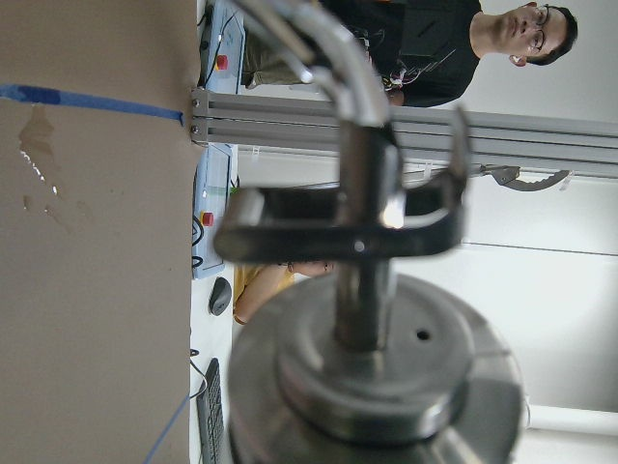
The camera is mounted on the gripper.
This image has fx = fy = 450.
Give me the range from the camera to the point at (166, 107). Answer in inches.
19.6 in
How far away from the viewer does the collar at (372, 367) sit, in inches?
5.2 in
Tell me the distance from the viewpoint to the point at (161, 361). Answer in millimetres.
554 mm
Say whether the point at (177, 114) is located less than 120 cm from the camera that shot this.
yes
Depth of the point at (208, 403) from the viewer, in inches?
43.7 in
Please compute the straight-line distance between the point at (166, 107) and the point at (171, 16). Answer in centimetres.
9.8 cm
